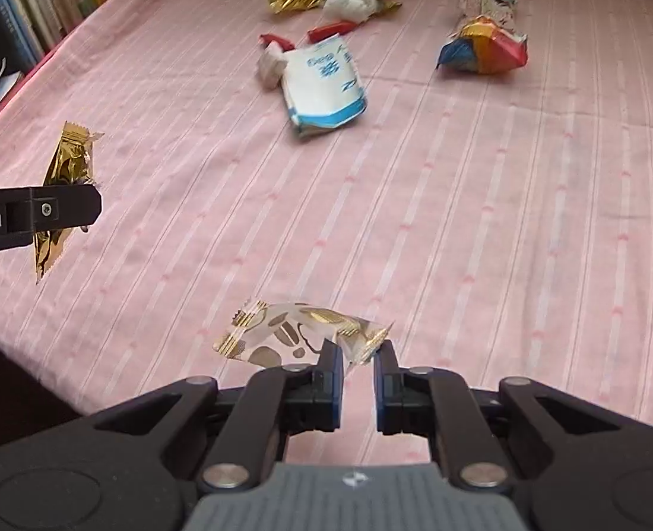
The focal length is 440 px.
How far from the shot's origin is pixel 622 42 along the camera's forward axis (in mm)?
303

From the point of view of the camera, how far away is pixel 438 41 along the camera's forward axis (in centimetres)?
33.9

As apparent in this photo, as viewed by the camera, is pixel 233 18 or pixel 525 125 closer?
pixel 525 125

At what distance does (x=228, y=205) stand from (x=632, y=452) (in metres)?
0.27

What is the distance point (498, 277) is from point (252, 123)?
21.3cm

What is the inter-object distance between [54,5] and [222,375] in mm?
629

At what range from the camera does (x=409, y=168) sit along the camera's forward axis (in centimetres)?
27.5

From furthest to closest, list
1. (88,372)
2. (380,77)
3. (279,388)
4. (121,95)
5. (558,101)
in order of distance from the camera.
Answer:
(121,95) > (380,77) > (558,101) > (88,372) > (279,388)

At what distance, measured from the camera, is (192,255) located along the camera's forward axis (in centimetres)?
27.6

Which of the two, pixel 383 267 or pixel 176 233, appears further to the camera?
pixel 176 233

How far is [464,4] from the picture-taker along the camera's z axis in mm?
333

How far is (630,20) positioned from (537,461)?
46.9 cm

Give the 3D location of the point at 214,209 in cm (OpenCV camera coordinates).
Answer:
(-7.6, -3.7, 29.0)

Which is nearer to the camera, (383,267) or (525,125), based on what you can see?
(383,267)

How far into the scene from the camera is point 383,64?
1.090 feet

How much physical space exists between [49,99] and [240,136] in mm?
298

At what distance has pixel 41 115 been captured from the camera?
0.42 m

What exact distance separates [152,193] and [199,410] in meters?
0.26

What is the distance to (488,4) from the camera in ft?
1.07

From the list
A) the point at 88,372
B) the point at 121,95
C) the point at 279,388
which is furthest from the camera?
the point at 121,95

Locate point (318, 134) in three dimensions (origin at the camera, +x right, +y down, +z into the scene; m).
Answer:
(-0.006, -0.092, 0.304)

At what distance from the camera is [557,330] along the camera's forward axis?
0.668 ft

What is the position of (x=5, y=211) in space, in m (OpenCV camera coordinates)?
(-0.108, -0.016, 0.118)
